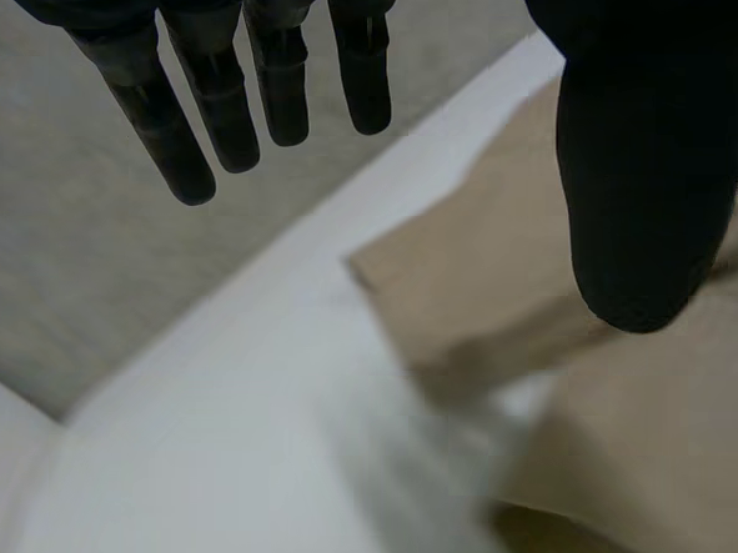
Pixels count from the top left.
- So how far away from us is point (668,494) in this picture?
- about 0.196 metres
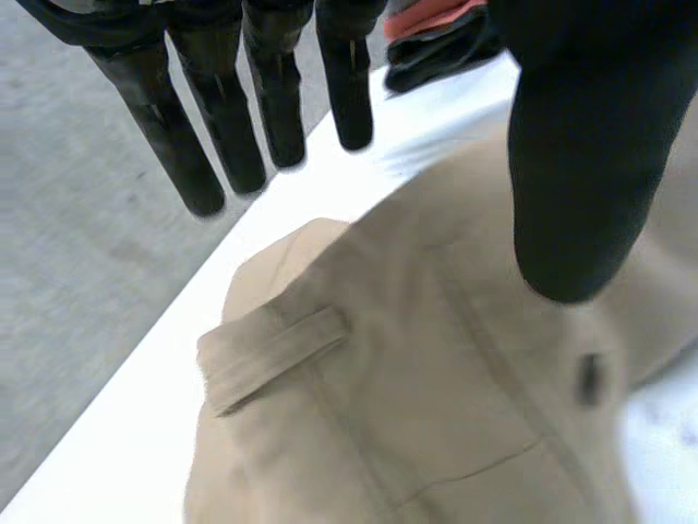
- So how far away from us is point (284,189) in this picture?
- about 0.739 metres
